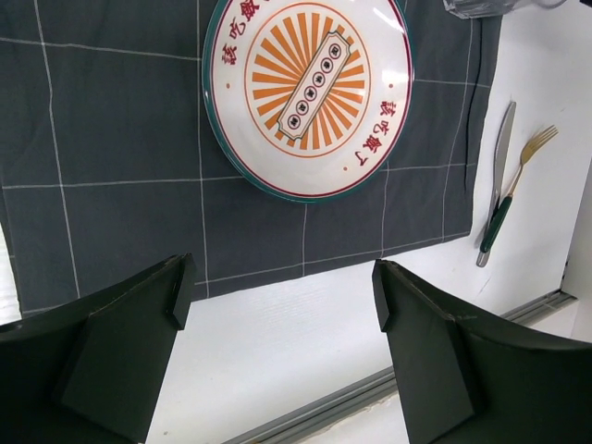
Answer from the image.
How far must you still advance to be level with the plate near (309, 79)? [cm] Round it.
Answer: approximately 21 centimetres
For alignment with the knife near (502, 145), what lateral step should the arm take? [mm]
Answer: 267 millimetres right
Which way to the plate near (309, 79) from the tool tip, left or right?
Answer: right
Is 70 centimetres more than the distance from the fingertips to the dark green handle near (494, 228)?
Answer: yes
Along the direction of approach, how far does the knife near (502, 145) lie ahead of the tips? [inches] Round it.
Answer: approximately 11 inches
